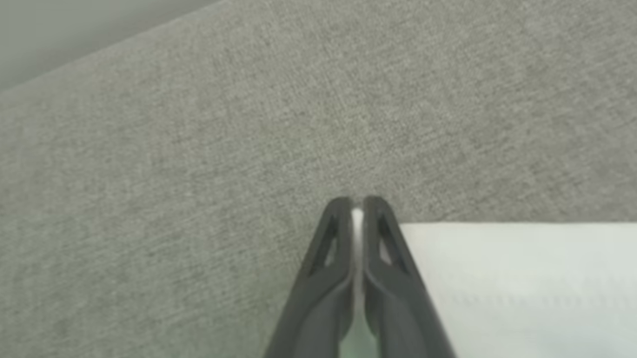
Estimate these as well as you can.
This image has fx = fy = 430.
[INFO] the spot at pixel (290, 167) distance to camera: 119 mm
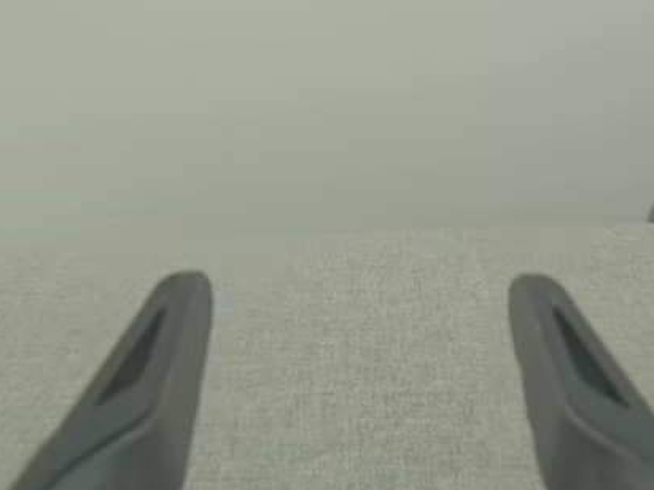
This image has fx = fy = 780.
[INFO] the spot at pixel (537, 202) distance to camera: 687 mm
